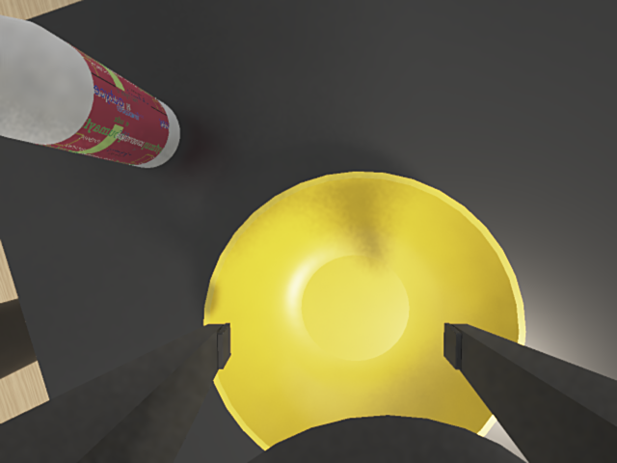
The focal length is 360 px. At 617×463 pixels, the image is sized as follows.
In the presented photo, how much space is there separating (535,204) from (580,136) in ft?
0.15

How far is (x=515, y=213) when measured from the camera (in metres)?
0.22

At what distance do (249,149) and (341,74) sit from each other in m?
0.07

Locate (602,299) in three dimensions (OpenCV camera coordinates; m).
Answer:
(0.175, 0.041, 0.218)

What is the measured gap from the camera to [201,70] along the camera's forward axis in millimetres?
229

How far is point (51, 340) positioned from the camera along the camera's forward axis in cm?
24.7

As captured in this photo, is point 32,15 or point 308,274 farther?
point 32,15

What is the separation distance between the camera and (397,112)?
22.1cm

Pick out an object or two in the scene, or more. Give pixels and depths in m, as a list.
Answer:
- bottle (77, 101): 0.142 m
- bowl (356, 306): 0.225 m

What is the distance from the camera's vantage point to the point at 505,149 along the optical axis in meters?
0.22

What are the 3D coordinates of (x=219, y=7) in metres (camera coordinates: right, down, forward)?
(-0.055, -0.139, 0.226)

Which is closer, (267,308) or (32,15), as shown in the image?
(267,308)

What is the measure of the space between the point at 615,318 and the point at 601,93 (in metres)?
0.13

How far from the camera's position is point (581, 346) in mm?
220

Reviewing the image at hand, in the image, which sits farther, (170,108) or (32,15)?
(32,15)

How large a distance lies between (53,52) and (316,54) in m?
0.14

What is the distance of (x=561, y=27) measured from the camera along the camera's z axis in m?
0.21

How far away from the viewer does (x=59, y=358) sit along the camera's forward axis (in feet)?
0.81
